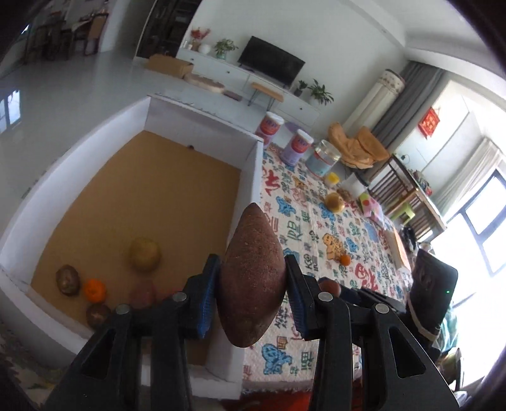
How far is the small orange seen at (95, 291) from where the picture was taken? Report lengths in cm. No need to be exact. around 17cm
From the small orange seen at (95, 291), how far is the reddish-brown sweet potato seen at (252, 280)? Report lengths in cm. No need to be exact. around 22cm
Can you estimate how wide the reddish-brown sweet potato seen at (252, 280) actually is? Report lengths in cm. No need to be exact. around 4cm
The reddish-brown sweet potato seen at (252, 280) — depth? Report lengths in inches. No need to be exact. around 4in
